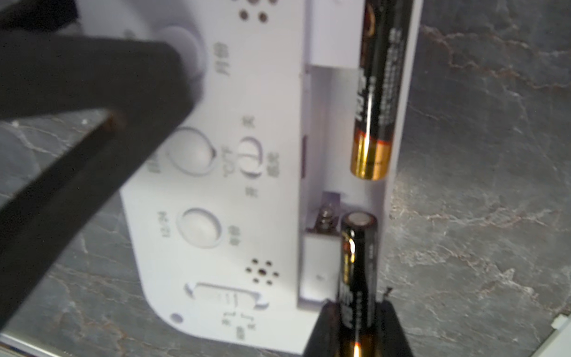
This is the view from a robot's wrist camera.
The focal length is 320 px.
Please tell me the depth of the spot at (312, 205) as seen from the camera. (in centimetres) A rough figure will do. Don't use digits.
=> Nine centimetres
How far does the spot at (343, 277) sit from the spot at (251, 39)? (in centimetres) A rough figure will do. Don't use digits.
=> Six centimetres
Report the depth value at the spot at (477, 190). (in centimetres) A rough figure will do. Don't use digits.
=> Twelve centimetres
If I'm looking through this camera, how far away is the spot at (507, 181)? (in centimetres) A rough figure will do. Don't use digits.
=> Eleven centimetres
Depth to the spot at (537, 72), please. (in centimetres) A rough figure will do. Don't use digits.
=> Nine centimetres
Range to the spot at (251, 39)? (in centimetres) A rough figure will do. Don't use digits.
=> Seven centimetres
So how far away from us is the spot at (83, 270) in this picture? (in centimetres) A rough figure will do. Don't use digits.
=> Twenty centimetres
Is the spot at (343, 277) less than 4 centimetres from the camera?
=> No
